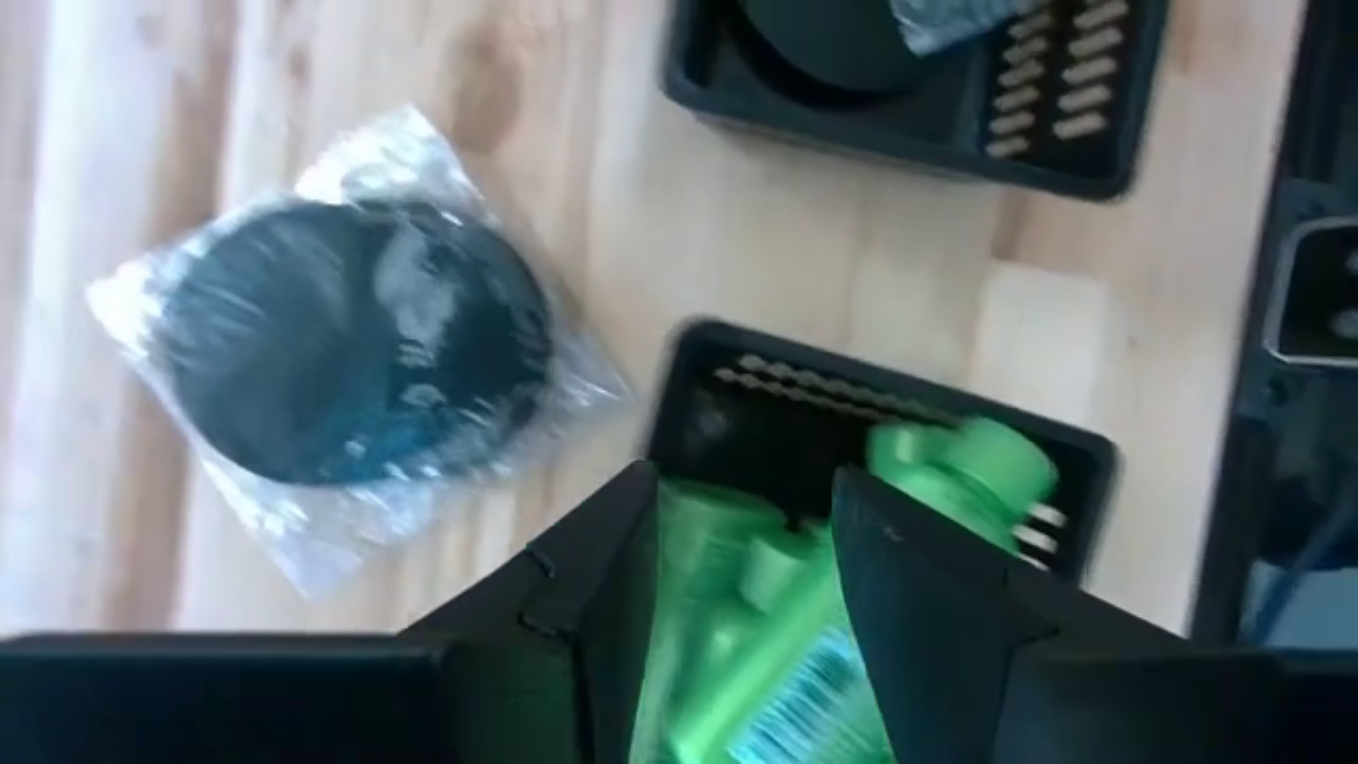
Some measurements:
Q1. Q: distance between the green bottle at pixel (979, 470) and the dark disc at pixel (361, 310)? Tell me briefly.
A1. Straight-line distance, the green bottle at pixel (979, 470) to the dark disc at pixel (361, 310): 155 millimeters.

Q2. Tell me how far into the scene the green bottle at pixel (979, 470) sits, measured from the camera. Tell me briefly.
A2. The distance from the camera to the green bottle at pixel (979, 470) is 148 millimeters.

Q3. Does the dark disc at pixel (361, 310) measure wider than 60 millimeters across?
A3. yes

